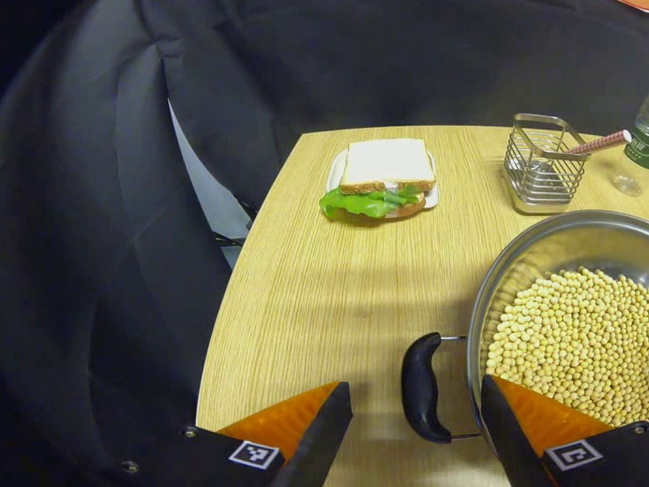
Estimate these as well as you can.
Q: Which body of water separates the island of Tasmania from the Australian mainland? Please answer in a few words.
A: The Bass Strait
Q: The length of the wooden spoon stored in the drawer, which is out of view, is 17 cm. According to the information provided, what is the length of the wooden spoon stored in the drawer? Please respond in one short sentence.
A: The wooden spoon stored in the drawer is 17 cm long.
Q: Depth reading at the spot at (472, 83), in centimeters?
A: ~41.2 cm
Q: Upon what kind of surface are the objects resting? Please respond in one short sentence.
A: The objects are resting on a light wood-grain tabletop.
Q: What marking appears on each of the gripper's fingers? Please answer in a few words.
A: A black-and-white square fiducial marker
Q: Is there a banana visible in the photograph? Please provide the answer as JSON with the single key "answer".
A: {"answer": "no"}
